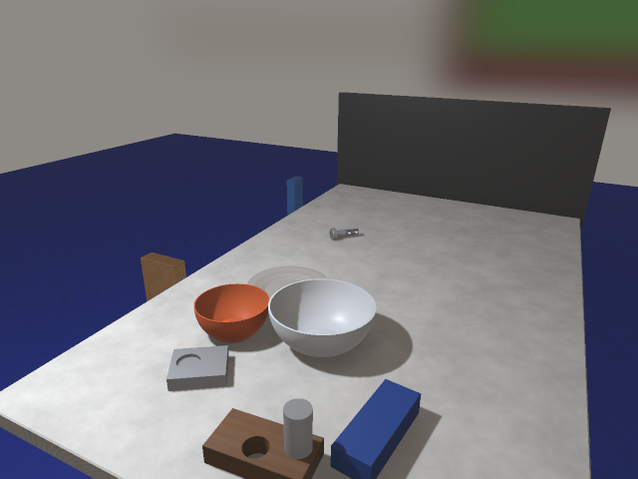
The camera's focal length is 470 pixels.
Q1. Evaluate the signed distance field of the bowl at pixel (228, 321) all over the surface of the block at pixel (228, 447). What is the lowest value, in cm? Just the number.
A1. 15.7

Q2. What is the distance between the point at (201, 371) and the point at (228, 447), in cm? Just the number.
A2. 15.9

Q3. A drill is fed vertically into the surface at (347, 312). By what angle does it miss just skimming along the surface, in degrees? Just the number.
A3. 37

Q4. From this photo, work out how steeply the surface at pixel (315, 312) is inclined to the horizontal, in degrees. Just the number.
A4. 47

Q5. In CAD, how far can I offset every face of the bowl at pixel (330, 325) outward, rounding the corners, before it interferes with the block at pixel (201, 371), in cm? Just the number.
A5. 7.7

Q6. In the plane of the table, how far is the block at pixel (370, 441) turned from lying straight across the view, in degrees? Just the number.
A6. 56

